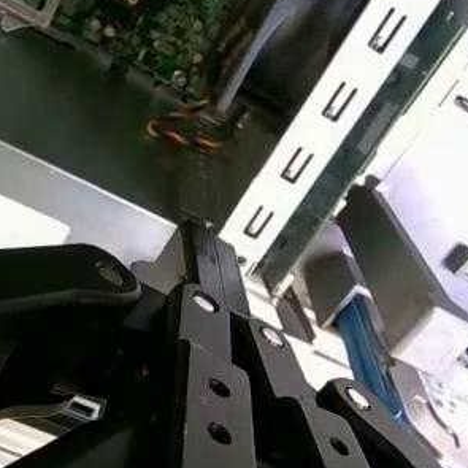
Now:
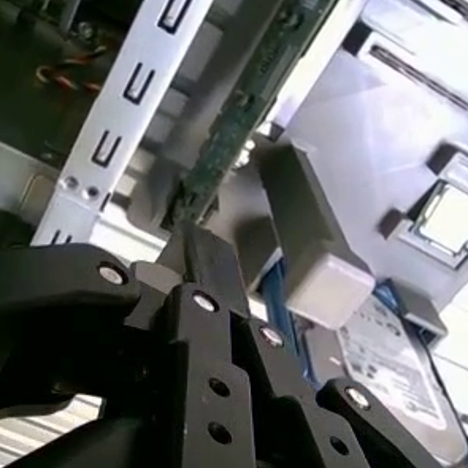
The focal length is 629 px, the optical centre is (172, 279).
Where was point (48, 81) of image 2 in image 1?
[158, 136]
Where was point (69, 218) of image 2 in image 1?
hidden
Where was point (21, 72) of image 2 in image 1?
[134, 128]
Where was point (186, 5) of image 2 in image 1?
[350, 97]
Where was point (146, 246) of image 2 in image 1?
hidden
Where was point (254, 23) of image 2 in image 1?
hidden
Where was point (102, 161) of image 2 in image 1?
[251, 232]
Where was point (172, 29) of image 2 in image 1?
[334, 117]
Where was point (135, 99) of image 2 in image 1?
[291, 179]
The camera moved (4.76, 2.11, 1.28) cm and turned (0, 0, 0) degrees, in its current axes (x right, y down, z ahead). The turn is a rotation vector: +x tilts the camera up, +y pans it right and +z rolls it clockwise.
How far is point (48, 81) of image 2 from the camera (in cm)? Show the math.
Same point in image 1: (158, 136)
Lens distortion: small
Corrected for the turn = (158, 136) rotated by (0, 0, 0) degrees = (158, 136)
Parallax in x = 158 - 48 = 110 px
Pixels from centre = 158 - 172 = -14 px
Depth = (focal length * move right - pixels from centre * move ahead) / parallax = (629 * 4.76 - (-14) * 1.28) / 110 = (2994.04 - (-17.92)) / 110 = 3011.96 / 110 = 27.4 cm
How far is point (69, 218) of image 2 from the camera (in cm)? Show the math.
Same point in image 1: hidden, so can't triangulate
Depth ~ 20.2 cm
